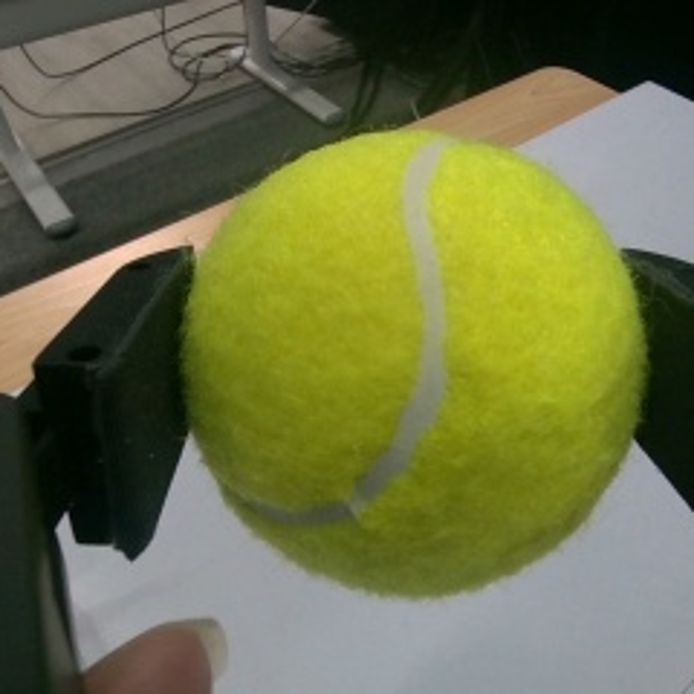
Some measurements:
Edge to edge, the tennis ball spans seven centimetres.
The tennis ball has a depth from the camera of eight centimetres.
